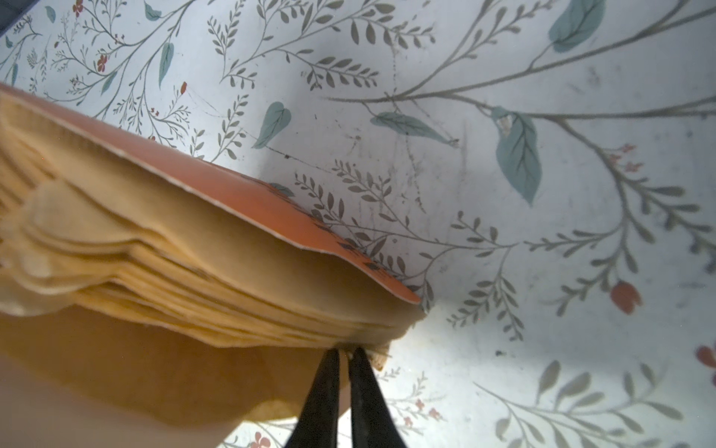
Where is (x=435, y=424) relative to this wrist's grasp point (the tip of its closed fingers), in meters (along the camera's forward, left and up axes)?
(0.021, -0.042, -0.038)

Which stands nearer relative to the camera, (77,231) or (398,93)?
(77,231)

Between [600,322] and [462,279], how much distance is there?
0.048 metres

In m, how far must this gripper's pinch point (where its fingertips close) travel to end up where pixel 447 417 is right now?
0.061

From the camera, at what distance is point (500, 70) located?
107 mm

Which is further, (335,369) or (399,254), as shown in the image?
(399,254)

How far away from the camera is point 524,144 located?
0.104m

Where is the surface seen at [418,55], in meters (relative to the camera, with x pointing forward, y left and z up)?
(0.121, -0.035, 0.074)

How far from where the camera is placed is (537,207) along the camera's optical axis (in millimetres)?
102

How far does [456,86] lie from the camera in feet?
0.375

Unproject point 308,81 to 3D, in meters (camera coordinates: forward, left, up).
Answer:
(0.144, 0.021, 0.074)

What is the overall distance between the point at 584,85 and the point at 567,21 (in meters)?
0.025

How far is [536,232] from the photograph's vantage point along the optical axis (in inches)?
4.00

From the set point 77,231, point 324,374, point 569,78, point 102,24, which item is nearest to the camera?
point 77,231

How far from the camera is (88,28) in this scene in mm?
239

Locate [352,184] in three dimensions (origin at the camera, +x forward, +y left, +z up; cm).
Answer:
(13.3, -0.4, 1.7)

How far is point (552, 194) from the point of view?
100 mm

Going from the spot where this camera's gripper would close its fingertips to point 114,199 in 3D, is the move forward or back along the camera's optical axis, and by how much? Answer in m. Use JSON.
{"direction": "back", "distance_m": 0.041}

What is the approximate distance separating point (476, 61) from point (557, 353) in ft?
0.387

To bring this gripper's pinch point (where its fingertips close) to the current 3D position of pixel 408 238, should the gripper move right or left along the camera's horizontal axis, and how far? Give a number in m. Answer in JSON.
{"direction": "right", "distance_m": 0.031}

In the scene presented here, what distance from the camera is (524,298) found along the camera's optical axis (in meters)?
0.103

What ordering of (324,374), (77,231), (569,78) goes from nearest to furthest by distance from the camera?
(77,231) → (324,374) → (569,78)

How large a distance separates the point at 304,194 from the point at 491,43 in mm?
111

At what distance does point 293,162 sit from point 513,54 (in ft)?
0.377

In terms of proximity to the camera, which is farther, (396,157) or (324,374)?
(396,157)

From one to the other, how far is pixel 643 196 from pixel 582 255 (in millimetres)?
27

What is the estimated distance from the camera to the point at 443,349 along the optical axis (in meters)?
0.114
